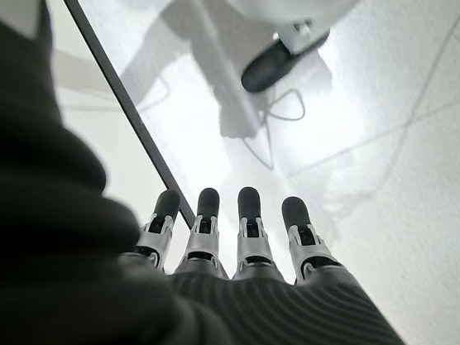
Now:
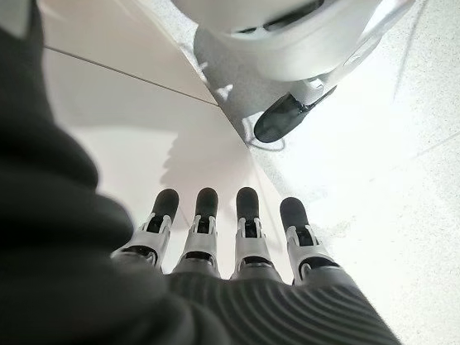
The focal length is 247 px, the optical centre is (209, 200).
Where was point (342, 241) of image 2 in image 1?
[234, 237]
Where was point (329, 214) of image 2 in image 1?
[225, 215]
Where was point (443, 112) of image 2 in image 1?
[312, 143]
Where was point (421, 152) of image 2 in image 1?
[295, 173]
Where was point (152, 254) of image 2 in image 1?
on the gripper
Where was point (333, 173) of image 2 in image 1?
[229, 181]
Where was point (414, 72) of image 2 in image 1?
[293, 106]
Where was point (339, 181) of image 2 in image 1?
[234, 188]
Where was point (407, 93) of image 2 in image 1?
[287, 123]
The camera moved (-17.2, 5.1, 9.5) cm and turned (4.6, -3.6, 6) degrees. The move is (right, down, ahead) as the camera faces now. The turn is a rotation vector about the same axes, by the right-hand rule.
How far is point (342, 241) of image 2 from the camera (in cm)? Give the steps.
Same point in image 1: (234, 237)
Lens distortion: small
Corrected for the turn = (234, 237) rotated by (-4.6, 3.6, -6) degrees = (255, 254)
Shift in x = 255 - 342 = -87 px
Pixels from centre = 255 - 209 = 46 px
Depth = (focal length · move right - pixels from centre · move ahead) / shift = (247 · (-17.2) - 46 · 9.5) / (-87) = (-4248.4 - 437) / (-87) = -4685.4 / (-87) = 53.9 cm
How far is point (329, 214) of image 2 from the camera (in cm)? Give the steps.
Same point in image 1: (225, 215)
Lens distortion: small
Corrected for the turn = (225, 215) rotated by (-4.6, 3.6, -6) degrees = (243, 233)
Shift in x = 243 - 329 = -86 px
Pixels from centre = 243 - 209 = 34 px
Depth = (focal length · move right - pixels from centre · move ahead) / shift = (247 · (-17.2) - 34 · 9.5) / (-86) = (-4248.4 - 323) / (-86) = -4571.4 / (-86) = 53.2 cm
